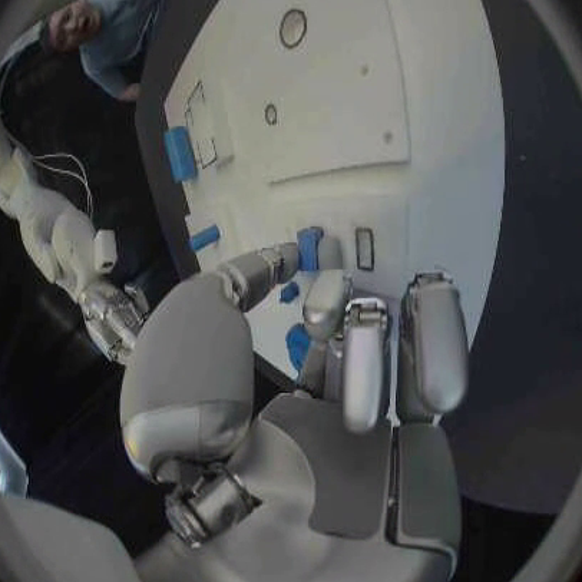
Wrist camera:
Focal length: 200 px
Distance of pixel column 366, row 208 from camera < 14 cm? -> Yes
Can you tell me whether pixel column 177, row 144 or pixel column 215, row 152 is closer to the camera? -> pixel column 215, row 152
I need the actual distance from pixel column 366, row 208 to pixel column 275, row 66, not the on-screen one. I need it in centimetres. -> 10
